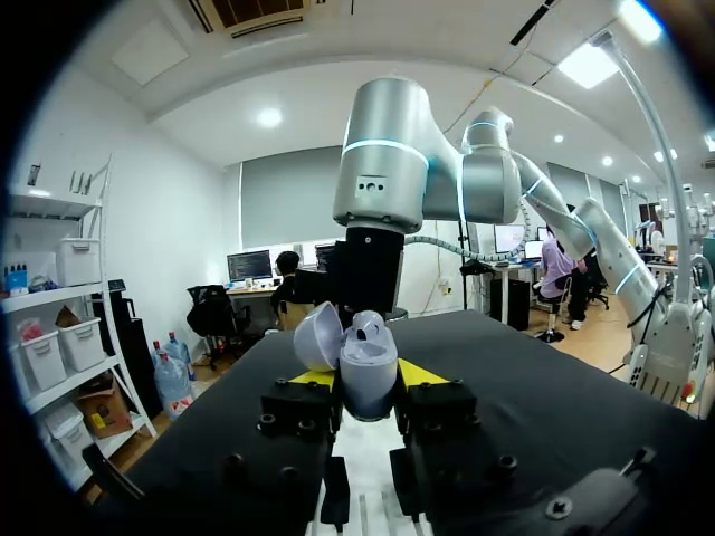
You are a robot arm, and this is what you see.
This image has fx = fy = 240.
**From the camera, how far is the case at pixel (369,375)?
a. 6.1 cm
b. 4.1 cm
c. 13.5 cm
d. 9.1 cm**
d.

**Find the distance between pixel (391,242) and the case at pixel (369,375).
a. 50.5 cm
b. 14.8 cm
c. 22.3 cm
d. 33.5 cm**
b.

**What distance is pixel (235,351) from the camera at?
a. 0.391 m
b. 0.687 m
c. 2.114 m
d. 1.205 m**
c.

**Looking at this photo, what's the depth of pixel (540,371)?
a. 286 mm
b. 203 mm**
a.

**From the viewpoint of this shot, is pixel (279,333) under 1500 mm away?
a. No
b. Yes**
b.

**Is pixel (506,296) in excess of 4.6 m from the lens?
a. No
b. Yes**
a.

